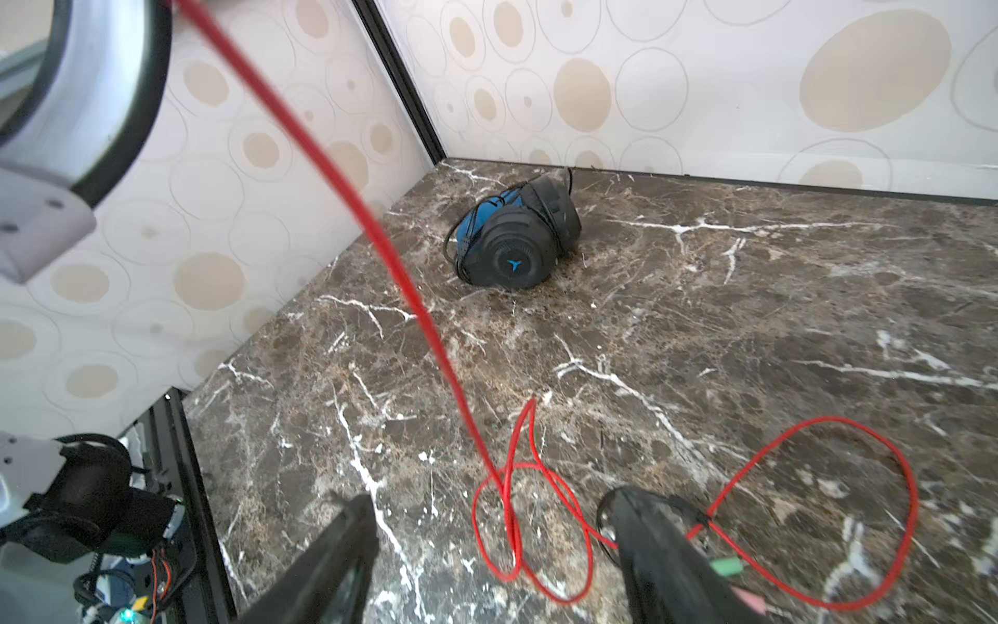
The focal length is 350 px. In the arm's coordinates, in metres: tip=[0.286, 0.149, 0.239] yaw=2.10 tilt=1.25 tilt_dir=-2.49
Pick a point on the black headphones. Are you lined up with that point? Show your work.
Black headphones: pixel (521, 228)
Spot straight below the gripper: (604, 604)
Offset right in the picture ≈ -0.017 m
Offset up in the picture ≈ 0.319 m
Picture right, in the arm's axes = (cos(yaw), sin(yaw)) = (cos(2.10), sin(2.10)) = (-0.505, 0.863)
Picture up, in the arm's axes = (-sin(yaw), cos(yaw)) = (-0.863, -0.505)
Move = offset right × picture right + offset up × picture up = -0.017 × (-0.505, 0.863) + 0.319 × (-0.863, -0.505) = (-0.267, -0.176) m
Goal = tip + move = (0.286, 0.149) + (-0.267, -0.176) = (0.019, -0.027) m
Distance to move = √((-0.267)² + (-0.176)²) = 0.320 m
Lined up (within 0.02 m)? 0.320 ≥ 0.02, so no
